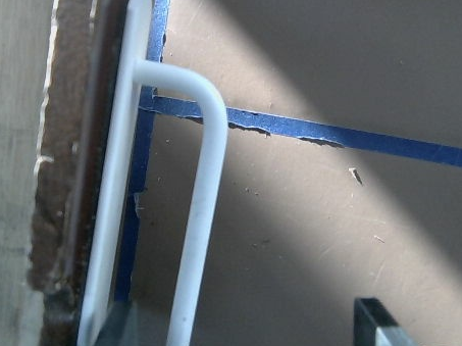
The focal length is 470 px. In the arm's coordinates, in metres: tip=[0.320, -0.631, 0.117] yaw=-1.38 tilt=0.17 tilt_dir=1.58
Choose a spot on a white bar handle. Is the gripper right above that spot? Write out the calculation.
White bar handle: at (196, 239)
Spot straight below the gripper: (263, 231)
Gap right in the picture ≈ -0.012 m
Gap up in the picture ≈ 0.031 m
Picture right, in the arm's axes = (cos(yaw), sin(yaw)) = (cos(-1.38), sin(-1.38)) = (0.190, -0.982)
Picture up, in the arm's axes = (-sin(yaw), cos(yaw)) = (0.982, 0.190)
Move = gap right × picture right + gap up × picture up = -0.012 × (0.190, -0.982) + 0.031 × (0.982, 0.190) = (0.028, 0.018) m
Target = tip + move = (0.320, -0.631) + (0.028, 0.018) = (0.348, -0.613) m
Distance to move = √(0.028² + 0.018²) = 0.033 m
Lined up (within 0.02 m)? 0.033 ≥ 0.02, so no
